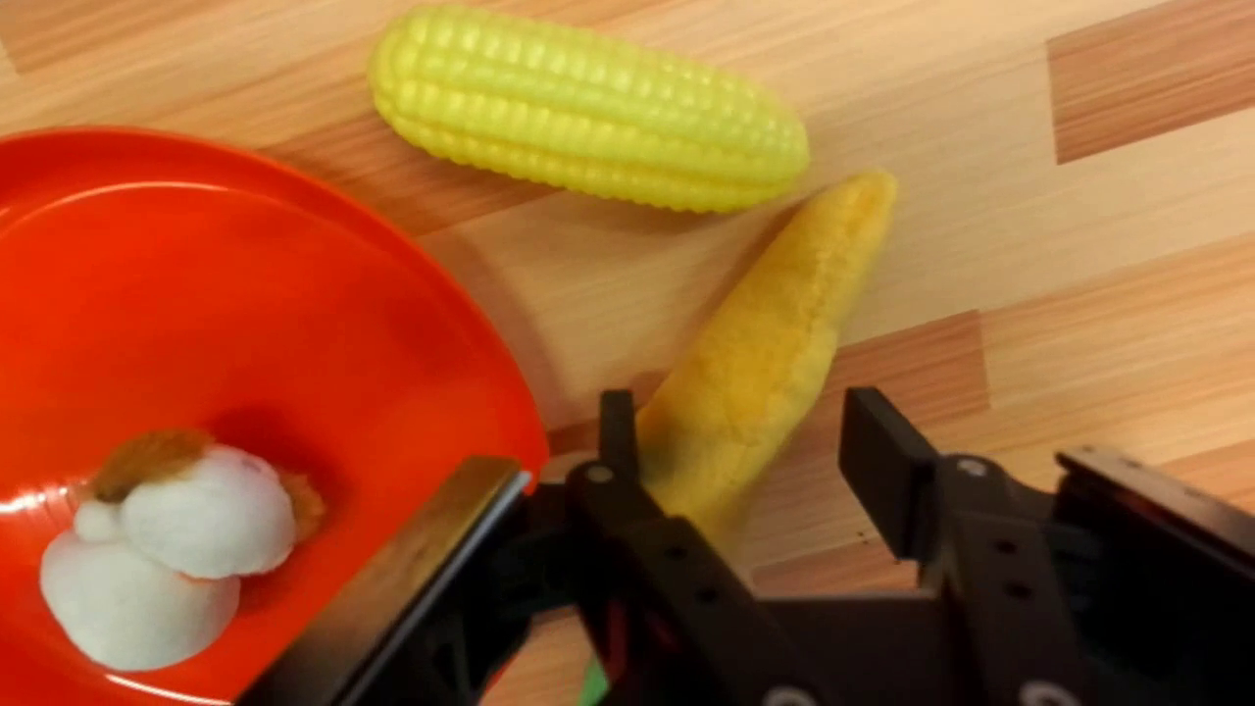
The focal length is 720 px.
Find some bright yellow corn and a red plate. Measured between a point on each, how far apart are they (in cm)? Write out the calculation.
Bright yellow corn: pixel (589, 107), depth ≈ 13.8 cm
Red plate: pixel (293, 294), depth ≈ 18.0 cm
Gap in the image plane ≈ 8.3 cm
Depth gap = 18.0 − 13.8 = 4.2 cm
Total distance = √(gap in the image plane² + depth gap²) = √(8.3² + 4.2²) = 9.3 cm
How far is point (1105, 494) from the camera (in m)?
0.116
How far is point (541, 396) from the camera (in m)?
0.192
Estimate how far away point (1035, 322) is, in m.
0.184
